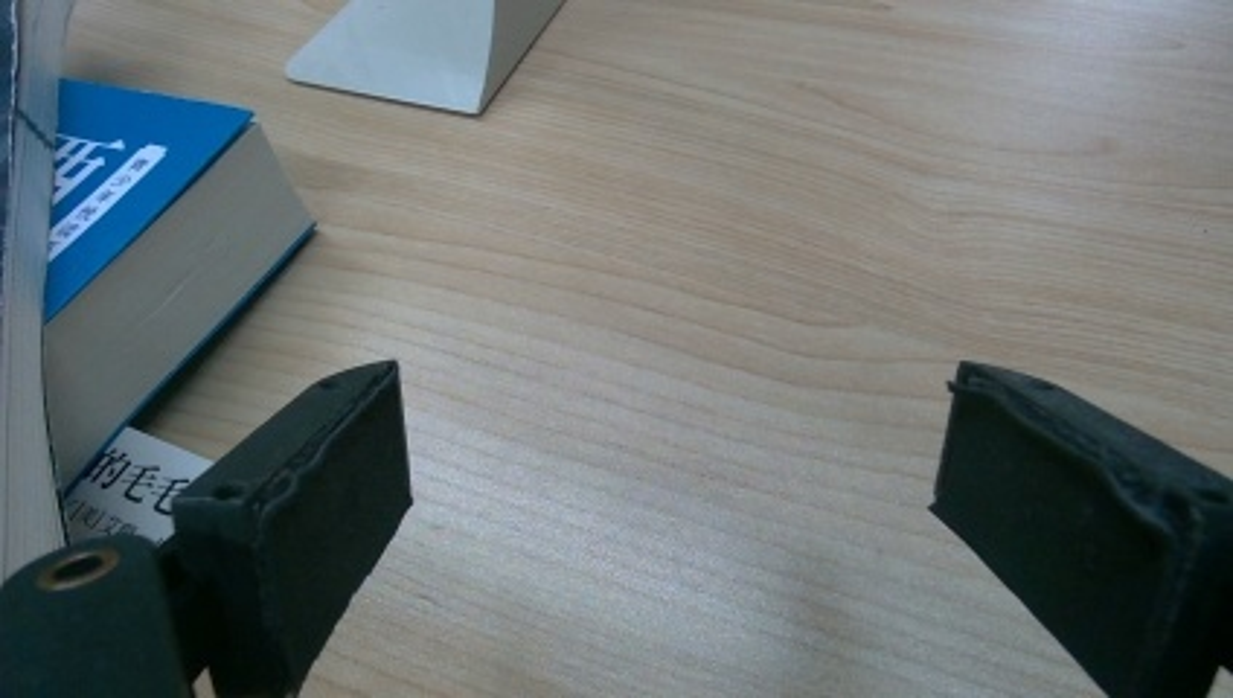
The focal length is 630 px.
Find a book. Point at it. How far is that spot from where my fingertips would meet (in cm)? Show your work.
Where the fingertips would meet: pixel (665, 385), depth ~ 11.2 cm
Book: pixel (181, 222), depth ~ 14.1 cm
Forward = object depth - fingertip depth = 14.1 - 11.2 = 2.9 cm
Right of the fingertips ~ -10.6 cm
Down from the fingertips ~ -3.5 cm
Straight-line distance = sqrt(forward**2 + right**2 + down**2) = sqrt(2.9**2 + (-10.6)**2 + (-3.5)**2) = 11.5 cm
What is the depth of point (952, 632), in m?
0.12
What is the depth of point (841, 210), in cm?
18.2
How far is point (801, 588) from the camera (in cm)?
12.8
